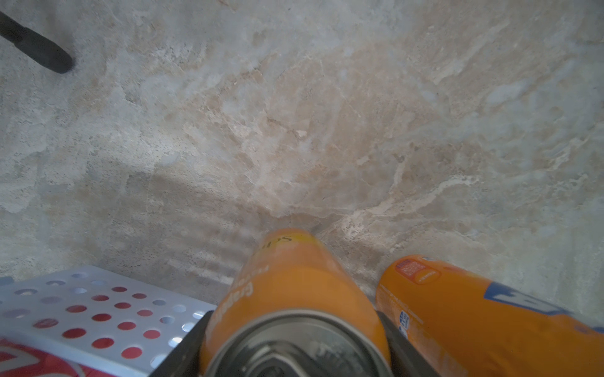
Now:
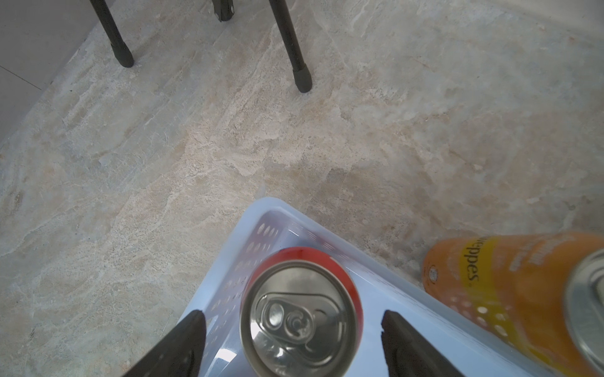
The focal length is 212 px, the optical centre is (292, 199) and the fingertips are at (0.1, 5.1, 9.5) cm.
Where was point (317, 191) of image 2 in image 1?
[118, 210]
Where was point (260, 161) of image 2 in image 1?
[30, 186]
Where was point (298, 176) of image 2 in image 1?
[89, 195]
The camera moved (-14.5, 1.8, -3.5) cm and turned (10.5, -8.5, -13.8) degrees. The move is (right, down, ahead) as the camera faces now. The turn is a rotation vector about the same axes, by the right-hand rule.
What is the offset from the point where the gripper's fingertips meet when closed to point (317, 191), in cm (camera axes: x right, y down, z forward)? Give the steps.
Match in image 1: (118, 210)
Lens distortion: small
Without the rotation = (118, 210) rotated by (-10.5, 8.5, 13.8) degrees = (162, 211)
Disparity in x = 162 − 317 = -155 px
Pixels from centre = 162 − 292 = -130 px
Depth = (focal length × move right − pixels from centre × move ahead) / disparity = (212 × (-14.5) − (-130) × (-3.5)) / (-155) = (-3074 − 455) / (-155) = -3529 / (-155) = 22.8 cm
Right of the camera = (x − centre x) × depth / focal length = (317 − 292) × 22.8 / 212 = 2.7 cm
Down from the camera = (y − centre y) × depth / focal length = (191 − 199) × 22.8 / 212 = -0.9 cm
Offset = (right, down, depth) − fingertips = (2.7, -0.9, 22.8) − (0.1, 5.1, 9.5) = (2.6, -6.0, 13.3) cm
Between the fingers? no
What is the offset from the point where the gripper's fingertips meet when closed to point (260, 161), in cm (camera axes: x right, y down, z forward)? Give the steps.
Match in image 1: (30, 186)
Lens distortion: small
Without the rotation = (30, 186) rotated by (-10.5, 8.5, 13.8) degrees = (105, 175)
Disparity in x = 105 − 260 = -155 px
Pixels from centre = 105 − 292 = -187 px
Depth = (focal length × move right − pixels from centre × move ahead) / disparity = (212 × (-14.5) − (-187) × (-3.5)) / (-155) = (-3074 − 654.5) / (-155) = -3728.5 / (-155) = 24.1 cm
Right of the camera ≈ -3.7 cm
Down from the camera ≈ -4.1 cm
Offset = (right, down, depth) − fingertips = (-3.7, -4.1, 24.1) − (0.1, 5.1, 9.5) = (-3.8, -9.2, 14.6) cm
Between the fingers? no
